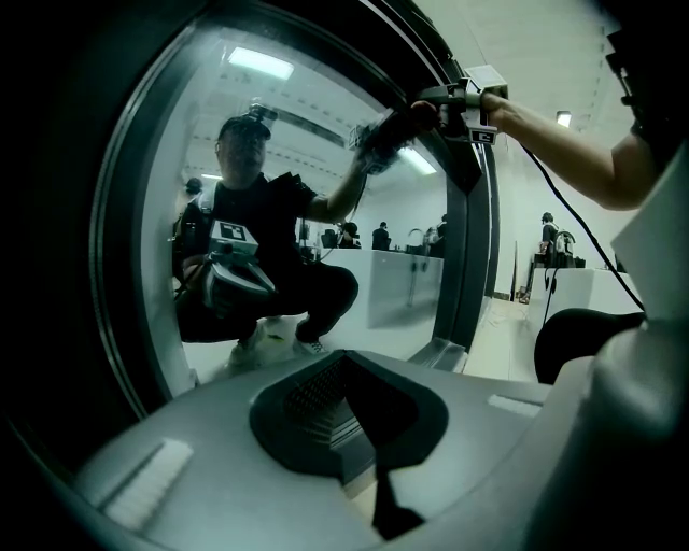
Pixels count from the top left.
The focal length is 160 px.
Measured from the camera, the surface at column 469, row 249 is 59 cm away.
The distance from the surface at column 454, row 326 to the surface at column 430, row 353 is 20 cm.
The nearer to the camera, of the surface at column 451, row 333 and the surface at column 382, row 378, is the surface at column 382, row 378.
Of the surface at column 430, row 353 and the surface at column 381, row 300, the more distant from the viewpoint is the surface at column 381, row 300.
